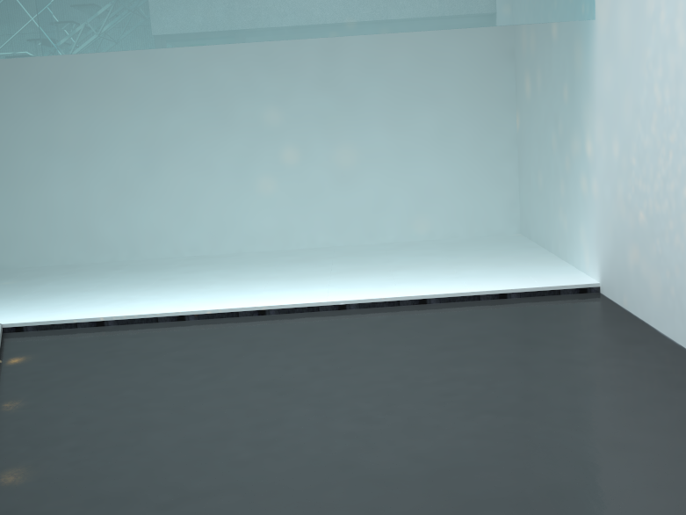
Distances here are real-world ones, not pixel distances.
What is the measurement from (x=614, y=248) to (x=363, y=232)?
2.95 metres

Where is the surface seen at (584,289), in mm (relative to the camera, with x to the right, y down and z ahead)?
(1495, 198, 4776)

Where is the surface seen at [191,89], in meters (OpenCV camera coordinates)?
(-1.32, -1.47, 6.86)

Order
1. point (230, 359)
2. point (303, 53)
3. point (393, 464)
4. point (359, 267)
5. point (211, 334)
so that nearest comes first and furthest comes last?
point (393, 464) < point (230, 359) < point (211, 334) < point (359, 267) < point (303, 53)

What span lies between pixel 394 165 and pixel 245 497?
4865 millimetres

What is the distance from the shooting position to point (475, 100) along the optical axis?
6850 millimetres

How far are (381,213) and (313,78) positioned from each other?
133 centimetres

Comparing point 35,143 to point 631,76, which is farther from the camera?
point 35,143

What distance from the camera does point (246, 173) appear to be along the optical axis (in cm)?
697

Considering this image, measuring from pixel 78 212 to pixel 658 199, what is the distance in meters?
5.11

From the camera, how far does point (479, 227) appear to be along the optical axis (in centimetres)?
703

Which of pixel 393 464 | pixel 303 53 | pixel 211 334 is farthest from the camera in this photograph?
pixel 303 53

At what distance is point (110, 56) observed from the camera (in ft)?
22.4

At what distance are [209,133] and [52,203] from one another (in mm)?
1550

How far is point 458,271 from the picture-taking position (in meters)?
5.48

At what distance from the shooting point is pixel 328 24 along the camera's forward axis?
4543 mm

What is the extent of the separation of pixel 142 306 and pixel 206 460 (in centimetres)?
253

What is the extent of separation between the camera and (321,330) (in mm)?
4366

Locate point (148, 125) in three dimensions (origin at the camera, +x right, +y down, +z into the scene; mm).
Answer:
(-1716, -1165, 6915)

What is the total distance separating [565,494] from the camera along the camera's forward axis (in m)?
2.26

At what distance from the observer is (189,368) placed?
12.5ft

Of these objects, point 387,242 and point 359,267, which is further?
point 387,242

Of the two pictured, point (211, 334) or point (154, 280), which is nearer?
point (211, 334)
